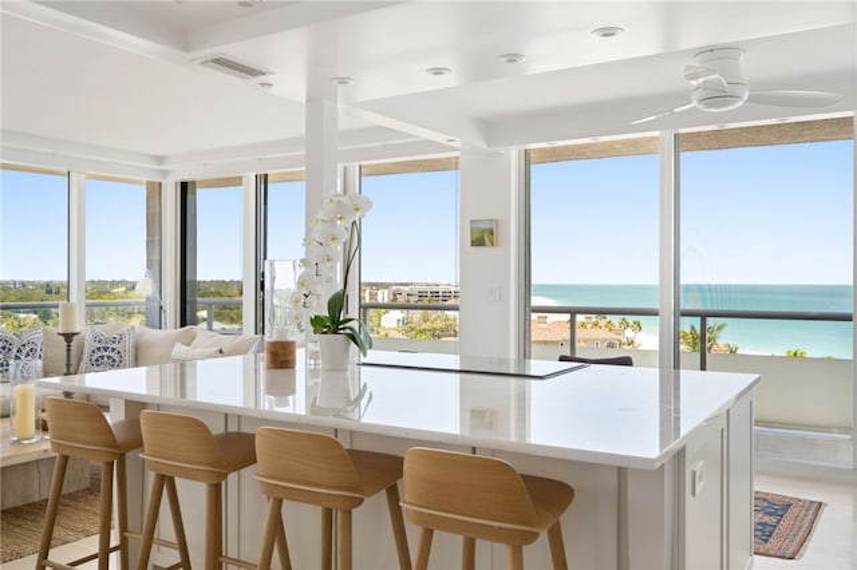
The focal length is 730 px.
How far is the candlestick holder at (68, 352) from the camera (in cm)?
466.4
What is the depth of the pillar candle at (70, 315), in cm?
449.6
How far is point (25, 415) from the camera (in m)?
4.082
